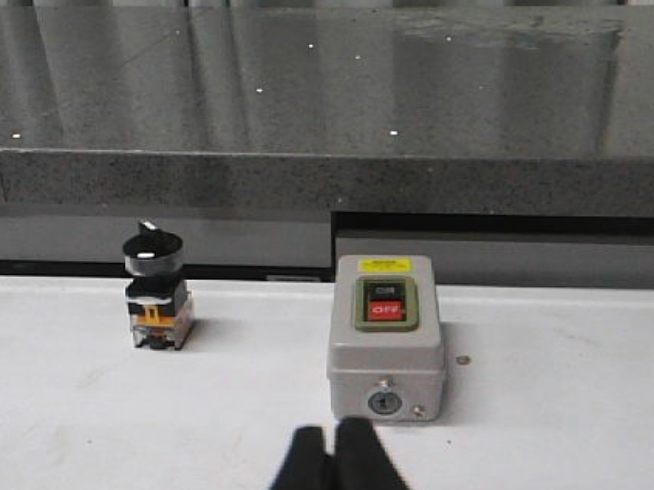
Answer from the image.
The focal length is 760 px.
Out of the point at (653, 442) and the point at (27, 373), closest to the camera is the point at (653, 442).
Out of the point at (602, 438) and the point at (594, 159), closest to the camera is the point at (602, 438).
Seen from the camera, the point at (481, 263) lies at a depth of 52.8cm.
The point at (153, 186) lies at roughly 50.9cm from the camera.
From where the picture was taken, the point at (509, 279) is about 53.2cm away.
The distance of the point at (481, 263) from the point at (153, 186) is about 22.9cm.
From the point at (509, 279) to the point at (602, 438) it is 16.5cm.
